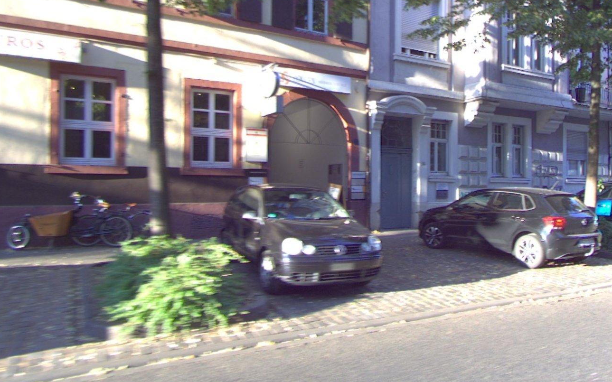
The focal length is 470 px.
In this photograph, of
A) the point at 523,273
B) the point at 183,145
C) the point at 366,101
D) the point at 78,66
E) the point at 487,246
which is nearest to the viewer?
the point at 523,273

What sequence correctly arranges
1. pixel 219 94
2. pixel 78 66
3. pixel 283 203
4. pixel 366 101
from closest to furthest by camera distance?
pixel 283 203
pixel 78 66
pixel 366 101
pixel 219 94

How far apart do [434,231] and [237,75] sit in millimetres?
6176

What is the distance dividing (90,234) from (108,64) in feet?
11.9

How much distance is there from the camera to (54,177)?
34.2 feet

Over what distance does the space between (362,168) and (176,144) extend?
5.24m

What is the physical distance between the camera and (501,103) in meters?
16.0

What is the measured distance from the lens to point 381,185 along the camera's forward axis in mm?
14457

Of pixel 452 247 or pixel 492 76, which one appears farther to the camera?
pixel 492 76

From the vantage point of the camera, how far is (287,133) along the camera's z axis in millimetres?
18261

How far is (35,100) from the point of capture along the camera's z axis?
404 inches

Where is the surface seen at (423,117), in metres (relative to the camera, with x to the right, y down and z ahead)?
(3.69, -2.22, 14.35)

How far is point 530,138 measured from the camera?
16.9 metres

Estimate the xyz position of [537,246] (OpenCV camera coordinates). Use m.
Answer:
(4.26, 0.98, 8.29)

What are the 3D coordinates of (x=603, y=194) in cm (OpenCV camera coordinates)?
(780, 9, 1163)

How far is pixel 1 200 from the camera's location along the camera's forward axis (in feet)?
33.1

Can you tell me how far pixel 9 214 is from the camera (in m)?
10.1

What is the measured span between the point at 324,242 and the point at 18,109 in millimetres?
7659

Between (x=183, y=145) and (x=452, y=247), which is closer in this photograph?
(x=452, y=247)

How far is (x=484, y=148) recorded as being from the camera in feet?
52.0

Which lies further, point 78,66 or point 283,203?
point 78,66

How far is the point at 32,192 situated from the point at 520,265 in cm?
992

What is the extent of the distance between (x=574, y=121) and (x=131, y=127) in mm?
16540
